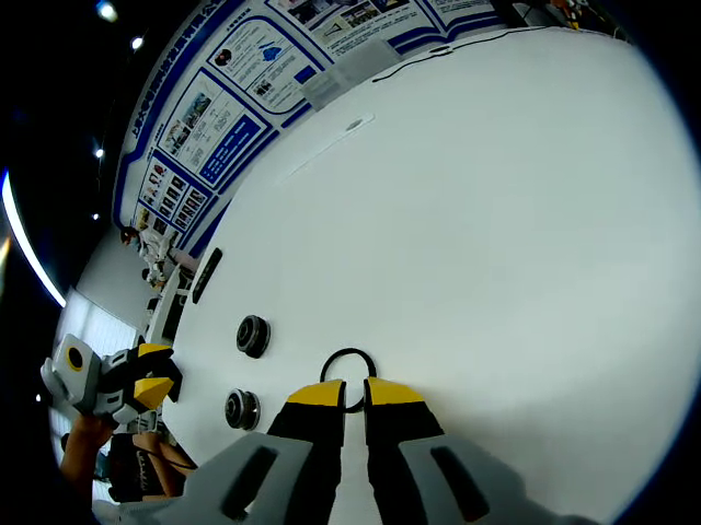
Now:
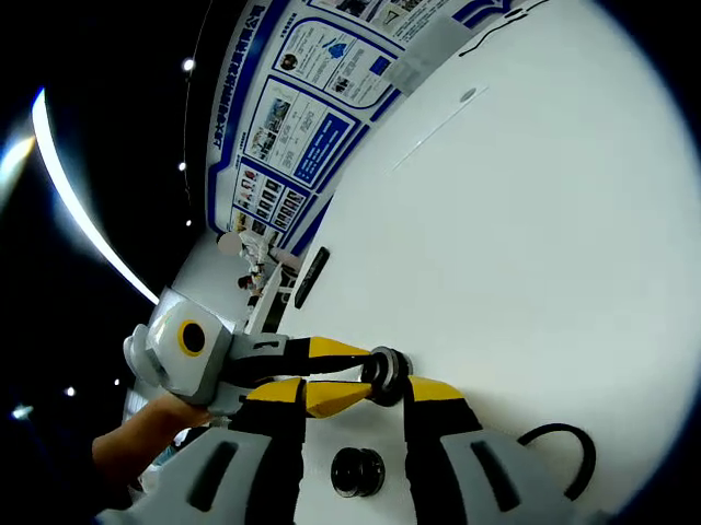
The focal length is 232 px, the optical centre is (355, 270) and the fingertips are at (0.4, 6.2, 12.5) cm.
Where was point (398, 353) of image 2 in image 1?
[260, 319]
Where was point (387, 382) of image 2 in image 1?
[251, 338]
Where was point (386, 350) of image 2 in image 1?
[253, 317]
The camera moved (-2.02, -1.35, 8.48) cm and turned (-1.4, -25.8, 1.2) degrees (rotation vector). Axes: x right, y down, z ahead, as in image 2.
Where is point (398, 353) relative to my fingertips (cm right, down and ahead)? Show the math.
Same point in image 1: (260, 319)
Lens distortion: small
Without the rotation = (260, 319) rotated by (1.4, 25.8, -1.2) degrees = (370, 310)
Parallax in y = 310 − 353 = -43 px
Pixels from centre = 310 − 270 = 40 px
Depth = (focal length × move down − pixels from centre × move ahead) ÷ parallax = (232 × (-1.35) − 40 × 8.48) ÷ (-43) = (-313.2 − 339.2) ÷ (-43) = -652.4 ÷ (-43) = 15.2 cm
Right of the camera ≈ 3.0 cm
Down from the camera ≈ 5.8 cm
Offset = (right, down, depth) − fingertips = (3.0, 5.8, 15.2) − (0.4, 6.2, 12.5) = (2.6, -0.4, 2.7) cm
If I closed now, would that point be between the fingertips? no
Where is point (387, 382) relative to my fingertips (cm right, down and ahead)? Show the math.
Same point in image 1: (251, 338)
Lens distortion: small
Without the rotation = (251, 338) rotated by (1.4, 25.8, -1.2) degrees = (363, 327)
Parallax in y = 327 − 382 = -55 px
Pixels from centre = 327 − 270 = 57 px
Depth = (focal length × move down − pixels from centre × move ahead) ÷ parallax = (232 × (-1.35) − 57 × 8.48) ÷ (-55) = (-313.2 − 483.36) ÷ (-55) = -796.56 ÷ (-55) = 14.5 cm
Right of the camera ≈ 2.2 cm
Down from the camera ≈ 7.6 cm
Offset = (right, down, depth) − fingertips = (2.2, 7.6, 14.5) − (0.4, 6.2, 12.5) = (1.8, 1.4, 2.0) cm
If I closed now, would that point be between the fingertips? no
